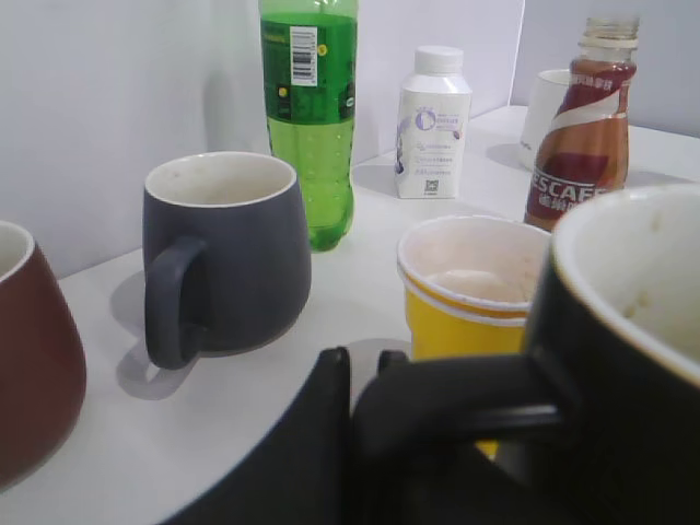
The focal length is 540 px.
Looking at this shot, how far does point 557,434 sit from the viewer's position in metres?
0.069

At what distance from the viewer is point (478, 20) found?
658mm

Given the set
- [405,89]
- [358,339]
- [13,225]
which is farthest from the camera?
[405,89]

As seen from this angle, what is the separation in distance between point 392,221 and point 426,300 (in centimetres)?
23.8

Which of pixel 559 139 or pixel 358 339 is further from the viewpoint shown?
pixel 559 139

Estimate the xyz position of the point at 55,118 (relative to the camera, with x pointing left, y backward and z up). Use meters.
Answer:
(0.177, -0.325, 0.075)

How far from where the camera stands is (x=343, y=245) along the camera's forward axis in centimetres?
39.5

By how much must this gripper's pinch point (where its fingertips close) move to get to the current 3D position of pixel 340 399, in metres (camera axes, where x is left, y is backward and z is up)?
(0.004, 0.027, 0.005)

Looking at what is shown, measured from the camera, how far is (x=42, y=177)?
0.330 metres

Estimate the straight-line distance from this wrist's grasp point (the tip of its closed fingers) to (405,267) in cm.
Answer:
9.1

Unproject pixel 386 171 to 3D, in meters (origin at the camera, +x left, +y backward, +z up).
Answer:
(-0.036, -0.534, 0.072)

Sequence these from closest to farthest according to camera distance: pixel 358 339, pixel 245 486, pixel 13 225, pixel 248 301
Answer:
pixel 245 486 → pixel 13 225 → pixel 248 301 → pixel 358 339

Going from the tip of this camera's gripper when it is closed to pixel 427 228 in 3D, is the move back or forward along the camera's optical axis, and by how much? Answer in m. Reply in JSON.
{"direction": "forward", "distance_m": 0.118}

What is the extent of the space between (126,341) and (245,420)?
9.3 cm

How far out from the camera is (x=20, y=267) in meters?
0.201

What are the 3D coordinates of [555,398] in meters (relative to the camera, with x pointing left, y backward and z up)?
(-0.026, -0.069, -0.020)

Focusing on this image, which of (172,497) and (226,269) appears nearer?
(172,497)

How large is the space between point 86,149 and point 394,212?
9.14 inches

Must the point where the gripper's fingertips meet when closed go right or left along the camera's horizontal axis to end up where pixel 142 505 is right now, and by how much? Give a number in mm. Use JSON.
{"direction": "left", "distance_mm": 81}

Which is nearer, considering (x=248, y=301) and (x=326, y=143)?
(x=248, y=301)

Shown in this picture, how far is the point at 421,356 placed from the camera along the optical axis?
221mm

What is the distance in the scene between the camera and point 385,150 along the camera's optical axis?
58.6 centimetres

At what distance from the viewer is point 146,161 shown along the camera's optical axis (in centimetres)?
38.0

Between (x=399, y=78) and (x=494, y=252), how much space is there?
0.364 m

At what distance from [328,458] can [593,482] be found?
1.37 inches

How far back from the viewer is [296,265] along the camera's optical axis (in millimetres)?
285
